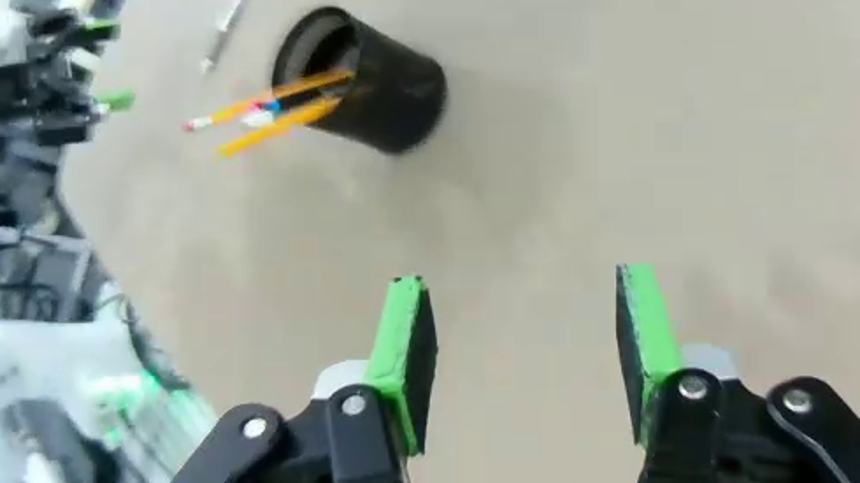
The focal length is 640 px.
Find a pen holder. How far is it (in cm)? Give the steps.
Location: (392, 106)
Endpoints: (283, 45), (434, 125)
Span in the image = √((434 - 283)² + (125 - 45)²) = 171 px
Real span ≈ 12.0 cm
Depth = focal length · real span / span in the image = 640 · 12.0 / 171 = 44.9 cm
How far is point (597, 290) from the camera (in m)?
0.377
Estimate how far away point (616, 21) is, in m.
0.406
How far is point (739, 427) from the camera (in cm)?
9.6
